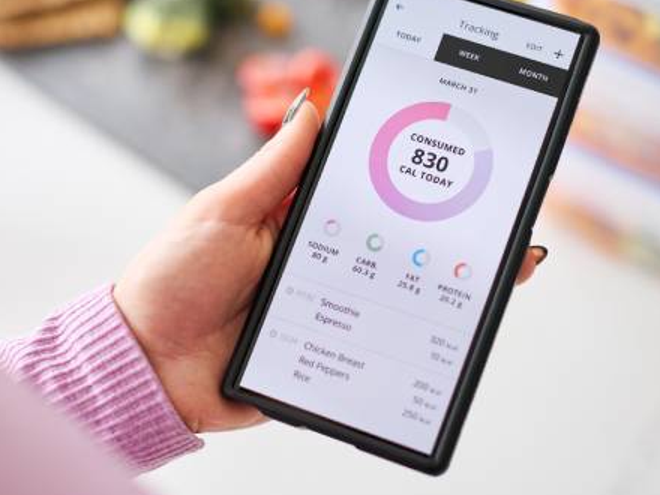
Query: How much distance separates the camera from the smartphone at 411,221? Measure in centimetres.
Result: 64.1 centimetres
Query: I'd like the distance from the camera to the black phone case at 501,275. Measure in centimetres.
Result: 63.2 centimetres
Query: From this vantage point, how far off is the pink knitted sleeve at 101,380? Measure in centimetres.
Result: 63.4 centimetres
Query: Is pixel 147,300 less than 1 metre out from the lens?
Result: Yes
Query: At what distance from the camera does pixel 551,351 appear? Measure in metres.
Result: 0.826 metres
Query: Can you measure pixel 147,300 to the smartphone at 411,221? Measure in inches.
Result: 4.0 inches
